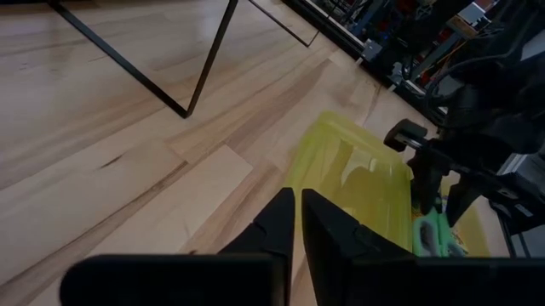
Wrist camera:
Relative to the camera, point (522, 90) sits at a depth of 31.8 centimeters.
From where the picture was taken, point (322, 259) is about 7.7 centimeters away.
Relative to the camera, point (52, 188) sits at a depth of 19.6 centimeters.
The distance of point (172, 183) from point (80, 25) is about 22.3 centimeters.
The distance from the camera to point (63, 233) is 18.4 centimeters.
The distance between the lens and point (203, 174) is 26.6 centimeters.
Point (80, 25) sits 30.8 centimeters from the camera.
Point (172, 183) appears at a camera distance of 24.5 centimeters.
